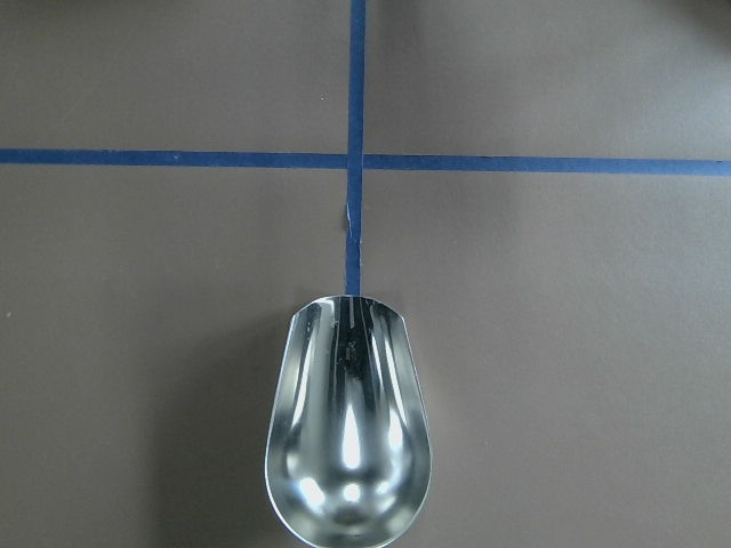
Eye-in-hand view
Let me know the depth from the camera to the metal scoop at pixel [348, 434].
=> roughly 320 mm
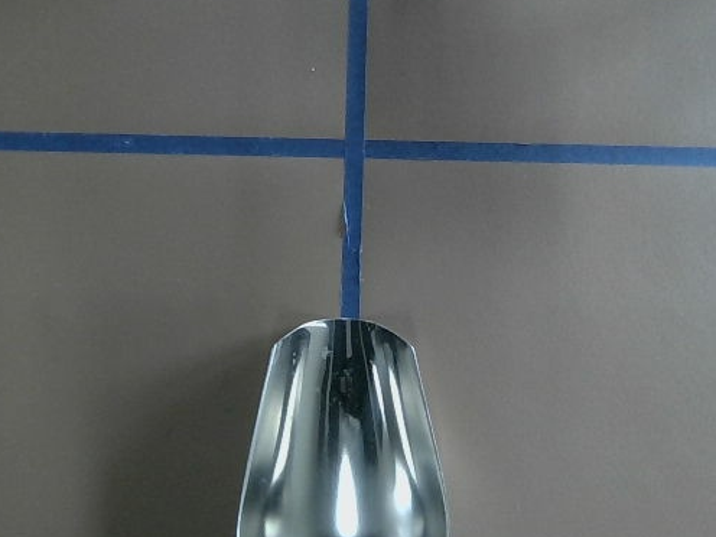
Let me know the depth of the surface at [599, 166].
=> roughly 349 mm
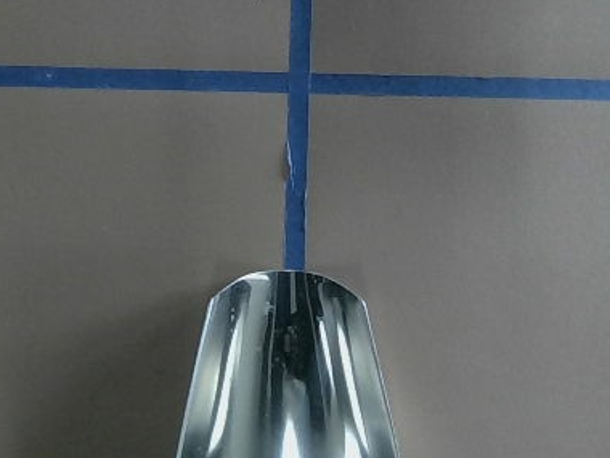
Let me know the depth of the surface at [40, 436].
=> roughly 350 mm
